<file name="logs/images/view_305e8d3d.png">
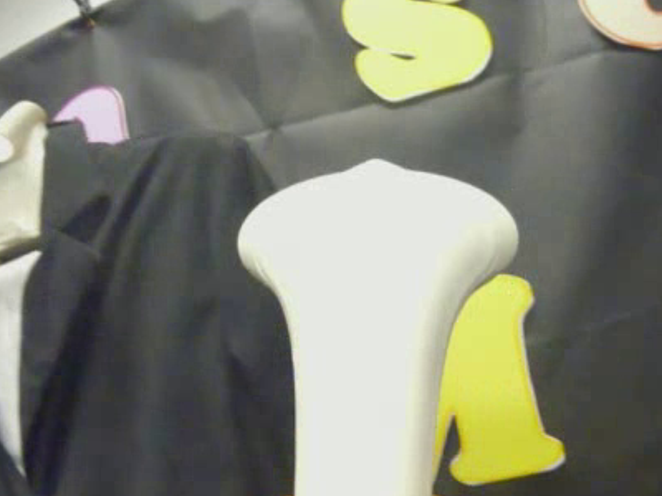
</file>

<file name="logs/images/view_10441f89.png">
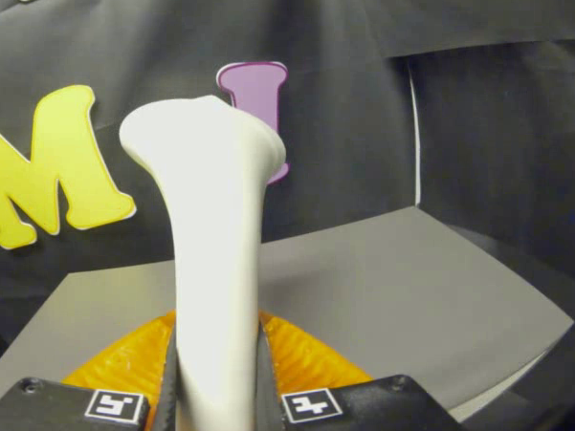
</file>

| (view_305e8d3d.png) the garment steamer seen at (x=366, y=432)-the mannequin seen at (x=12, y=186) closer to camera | garment steamer |
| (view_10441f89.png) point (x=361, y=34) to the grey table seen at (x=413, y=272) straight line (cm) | 49.5 |
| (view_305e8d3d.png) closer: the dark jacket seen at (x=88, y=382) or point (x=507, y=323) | dark jacket seen at (x=88, y=382) |
